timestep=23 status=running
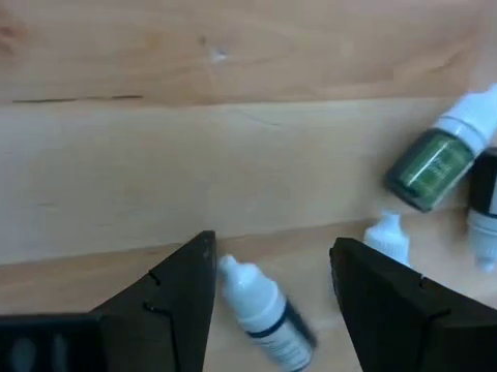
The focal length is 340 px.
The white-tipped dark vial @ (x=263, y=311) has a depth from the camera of 10.8 centimeters.
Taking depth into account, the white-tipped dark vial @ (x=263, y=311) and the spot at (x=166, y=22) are 9.1 centimeters apart.
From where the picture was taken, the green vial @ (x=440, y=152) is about 10.6 centimeters away.
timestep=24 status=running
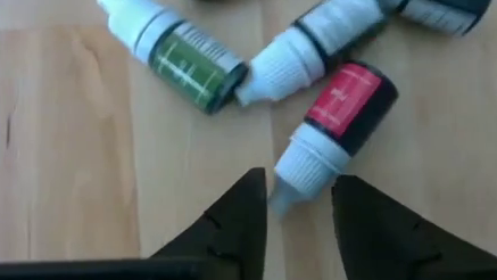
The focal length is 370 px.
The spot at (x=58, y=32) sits 11.9 centimeters from the camera.
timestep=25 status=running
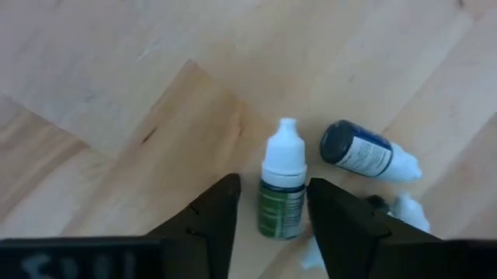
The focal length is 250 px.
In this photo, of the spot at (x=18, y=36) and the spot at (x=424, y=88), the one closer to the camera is the spot at (x=18, y=36).
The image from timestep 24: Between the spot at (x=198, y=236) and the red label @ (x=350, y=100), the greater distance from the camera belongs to the red label @ (x=350, y=100).
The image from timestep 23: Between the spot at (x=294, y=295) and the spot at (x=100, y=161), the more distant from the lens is the spot at (x=294, y=295).
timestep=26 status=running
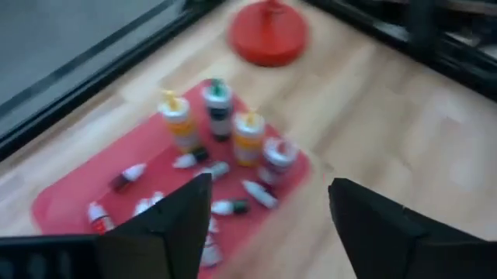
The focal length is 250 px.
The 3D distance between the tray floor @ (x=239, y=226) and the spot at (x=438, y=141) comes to 32.7 centimeters.
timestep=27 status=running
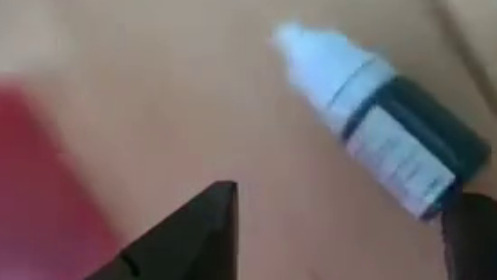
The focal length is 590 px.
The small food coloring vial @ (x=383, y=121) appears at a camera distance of 10.7 centimeters.
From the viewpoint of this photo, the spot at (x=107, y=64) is 15.2 centimeters away.
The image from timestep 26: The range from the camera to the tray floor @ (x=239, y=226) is 31.7 centimeters.
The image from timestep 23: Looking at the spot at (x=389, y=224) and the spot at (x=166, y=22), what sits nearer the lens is the spot at (x=166, y=22).
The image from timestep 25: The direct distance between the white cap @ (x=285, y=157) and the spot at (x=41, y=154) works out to 8.8 centimeters.
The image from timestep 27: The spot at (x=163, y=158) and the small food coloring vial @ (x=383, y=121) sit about 6.3 centimeters from each other.
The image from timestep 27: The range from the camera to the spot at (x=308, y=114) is 13.0 centimeters.
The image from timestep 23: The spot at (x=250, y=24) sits 9.5 centimeters from the camera.
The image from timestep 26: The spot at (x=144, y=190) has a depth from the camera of 33.3 centimeters.
